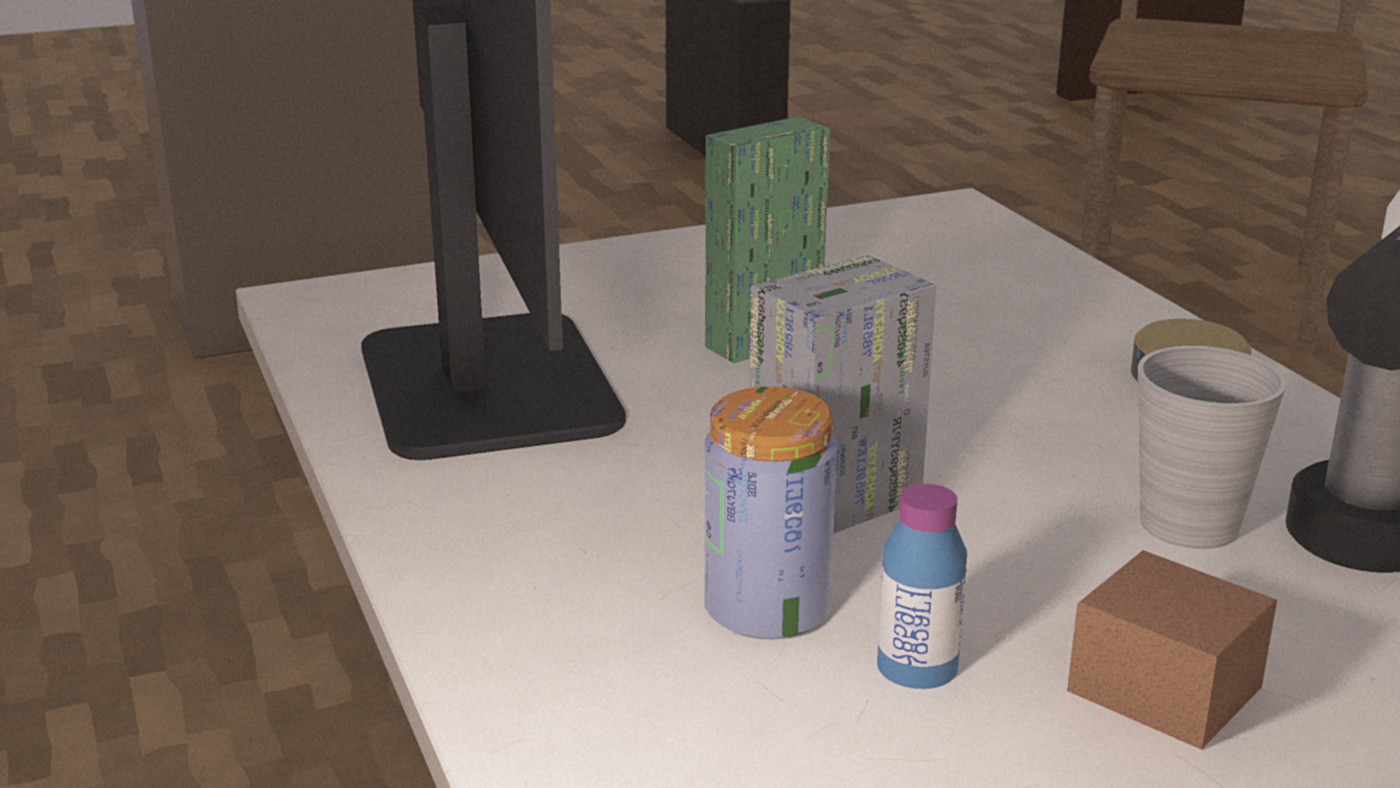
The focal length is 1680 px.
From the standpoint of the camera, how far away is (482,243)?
3347 millimetres

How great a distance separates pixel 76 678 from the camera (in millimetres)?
2000

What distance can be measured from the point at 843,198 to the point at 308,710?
198.9 cm

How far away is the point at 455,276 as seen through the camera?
3.902 ft

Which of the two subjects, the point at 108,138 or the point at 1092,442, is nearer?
the point at 1092,442

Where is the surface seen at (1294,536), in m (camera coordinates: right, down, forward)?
(0.373, 0.089, 1.051)

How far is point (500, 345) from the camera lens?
4.283 feet

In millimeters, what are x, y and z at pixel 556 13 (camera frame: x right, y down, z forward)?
(-445, -1179, 5196)

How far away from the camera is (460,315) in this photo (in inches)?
47.35

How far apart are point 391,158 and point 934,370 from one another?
5.674ft

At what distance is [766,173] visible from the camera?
49.21 inches

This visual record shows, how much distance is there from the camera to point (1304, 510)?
1.04 m

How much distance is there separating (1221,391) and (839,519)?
0.846ft

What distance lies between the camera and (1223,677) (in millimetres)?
857

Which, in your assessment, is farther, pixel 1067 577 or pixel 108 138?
pixel 108 138

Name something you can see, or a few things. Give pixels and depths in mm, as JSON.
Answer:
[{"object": "box", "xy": [856, 368], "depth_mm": 1022}, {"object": "bottle", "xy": [922, 591], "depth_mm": 886}]

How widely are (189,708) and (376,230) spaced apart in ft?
3.69

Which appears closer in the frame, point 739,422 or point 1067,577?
point 739,422
